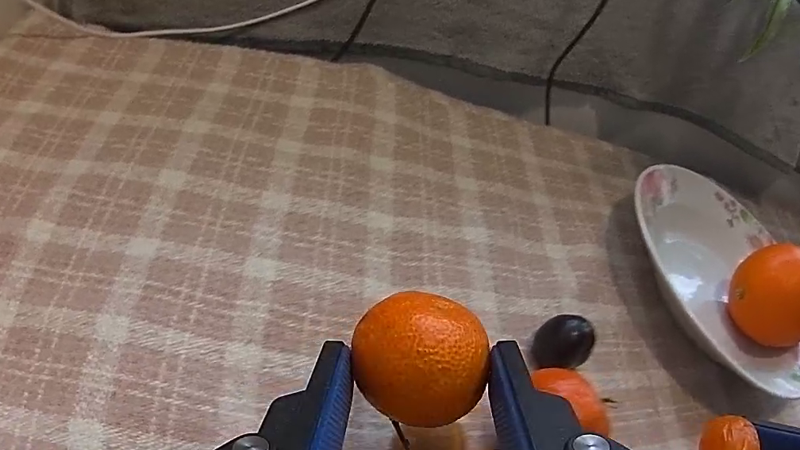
**Question:** Sweeping a vertical line from the image's left edge toward its right, would it reach the large orange seen at 419,348 before the big orange seen at 780,287?
[A] yes
[B] no
**Answer:** A

**Question:** Which way should the wrist shift in the image, right or left, to go from hovering above the large orange seen at 419,348 to hovering above the big orange seen at 780,287?
[A] left
[B] right
**Answer:** B

**Question:** Moving sideways, through which edge could the floral plate seen at 697,229 leave the frame after the shorter trip: right or left?
[A] right
[B] left
**Answer:** A

